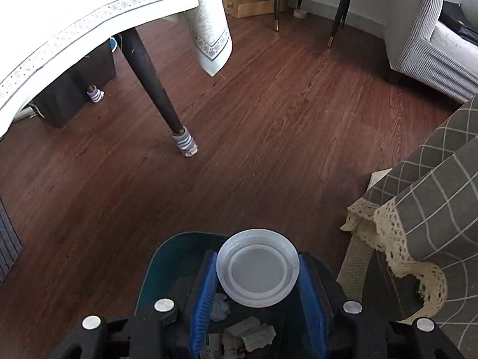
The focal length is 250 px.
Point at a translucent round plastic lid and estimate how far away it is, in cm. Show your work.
Position in the image: (257, 270)
Opposite edges: (257, 228), (257, 308)
Size in pixels = 308 - 228 = 80 px
Physical size ≈ 4.0 cm
Depth = focal length * physical size / size in pixels = 250 * 4.0 / 80 = 12.5 cm
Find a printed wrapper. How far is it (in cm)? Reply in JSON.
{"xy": [223, 354], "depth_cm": 43.9}
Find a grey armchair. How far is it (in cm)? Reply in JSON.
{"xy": [415, 23], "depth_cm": 63.9}
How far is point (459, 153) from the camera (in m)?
0.19
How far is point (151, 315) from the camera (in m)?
0.07
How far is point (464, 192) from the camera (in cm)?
17.2
